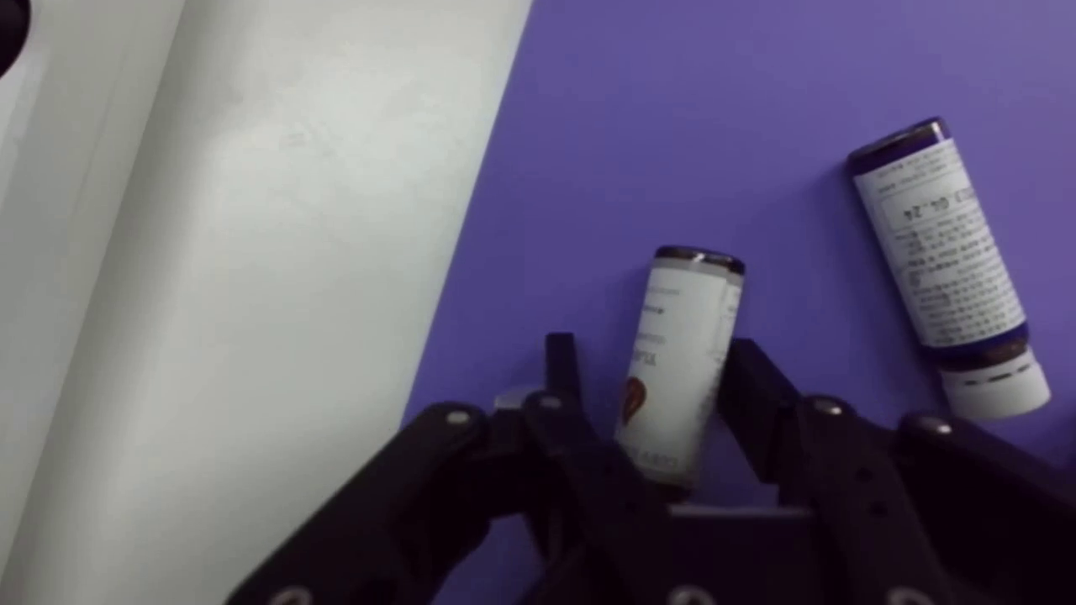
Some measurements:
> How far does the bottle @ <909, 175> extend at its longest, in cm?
roughly 7.8 centimeters
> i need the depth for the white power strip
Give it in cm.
roughly 14.7 centimeters
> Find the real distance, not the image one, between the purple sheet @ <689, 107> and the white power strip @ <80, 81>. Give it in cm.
roughly 15.5 centimeters
